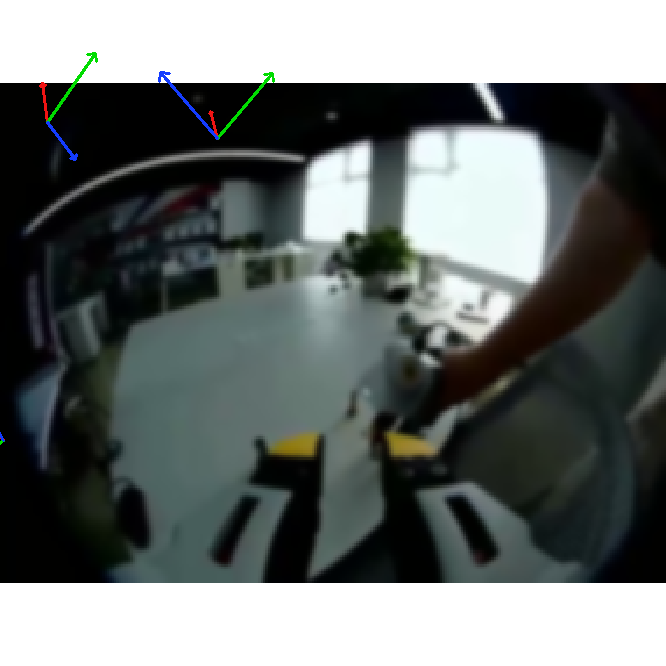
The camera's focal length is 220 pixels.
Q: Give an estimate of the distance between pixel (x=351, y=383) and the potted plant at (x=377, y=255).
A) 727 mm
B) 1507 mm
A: A
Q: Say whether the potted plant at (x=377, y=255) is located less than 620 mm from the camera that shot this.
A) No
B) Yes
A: A
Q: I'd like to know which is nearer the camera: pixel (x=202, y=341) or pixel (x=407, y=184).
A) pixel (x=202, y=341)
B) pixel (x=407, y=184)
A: A
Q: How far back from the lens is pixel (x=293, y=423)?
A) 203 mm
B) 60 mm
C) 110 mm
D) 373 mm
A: D
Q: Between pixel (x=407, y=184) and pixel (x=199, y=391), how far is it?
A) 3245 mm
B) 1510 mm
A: A
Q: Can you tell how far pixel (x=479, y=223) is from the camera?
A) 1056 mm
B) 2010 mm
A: B
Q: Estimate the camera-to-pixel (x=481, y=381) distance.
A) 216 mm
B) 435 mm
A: A
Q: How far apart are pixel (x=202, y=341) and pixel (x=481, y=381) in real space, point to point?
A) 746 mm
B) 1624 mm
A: A
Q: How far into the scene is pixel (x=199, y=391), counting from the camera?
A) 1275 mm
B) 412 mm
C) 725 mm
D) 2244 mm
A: B
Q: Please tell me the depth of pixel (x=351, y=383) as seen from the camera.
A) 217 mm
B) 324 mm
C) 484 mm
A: C
